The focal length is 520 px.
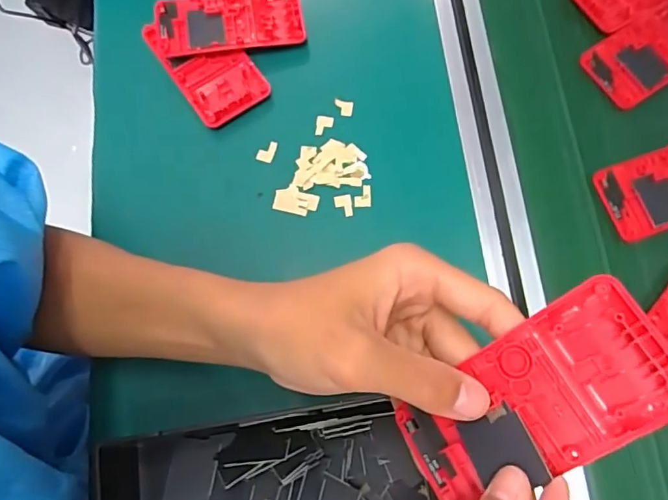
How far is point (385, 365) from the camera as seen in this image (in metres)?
0.219

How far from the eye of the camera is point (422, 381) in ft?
0.718

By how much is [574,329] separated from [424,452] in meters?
0.093

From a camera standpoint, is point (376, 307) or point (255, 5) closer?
point (376, 307)

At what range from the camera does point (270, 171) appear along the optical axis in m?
0.430

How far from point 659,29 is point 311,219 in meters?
0.342

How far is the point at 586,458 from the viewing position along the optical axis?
0.206 metres

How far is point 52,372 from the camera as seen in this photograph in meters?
0.438

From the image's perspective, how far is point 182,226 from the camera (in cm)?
43.2

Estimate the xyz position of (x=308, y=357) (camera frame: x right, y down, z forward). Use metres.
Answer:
(-0.011, 0.048, 0.226)

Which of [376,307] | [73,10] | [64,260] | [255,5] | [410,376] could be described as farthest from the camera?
[73,10]

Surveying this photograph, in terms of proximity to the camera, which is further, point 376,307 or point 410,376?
point 376,307

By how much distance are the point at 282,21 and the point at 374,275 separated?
30.6cm

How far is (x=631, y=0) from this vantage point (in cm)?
45.4

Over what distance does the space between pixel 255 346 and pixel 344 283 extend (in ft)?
0.171

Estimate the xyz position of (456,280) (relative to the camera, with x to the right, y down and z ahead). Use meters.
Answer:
(0.058, 0.015, 0.241)

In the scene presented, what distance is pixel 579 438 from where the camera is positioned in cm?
20.7

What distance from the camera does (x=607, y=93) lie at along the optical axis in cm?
43.3

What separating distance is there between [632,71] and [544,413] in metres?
0.346

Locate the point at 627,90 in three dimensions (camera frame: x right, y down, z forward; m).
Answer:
(0.246, -0.132, 0.429)

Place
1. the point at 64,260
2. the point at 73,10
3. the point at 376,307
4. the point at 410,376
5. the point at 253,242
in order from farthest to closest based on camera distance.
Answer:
the point at 73,10 → the point at 253,242 → the point at 64,260 → the point at 376,307 → the point at 410,376

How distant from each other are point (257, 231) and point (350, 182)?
85mm

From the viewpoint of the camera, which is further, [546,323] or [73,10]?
[73,10]
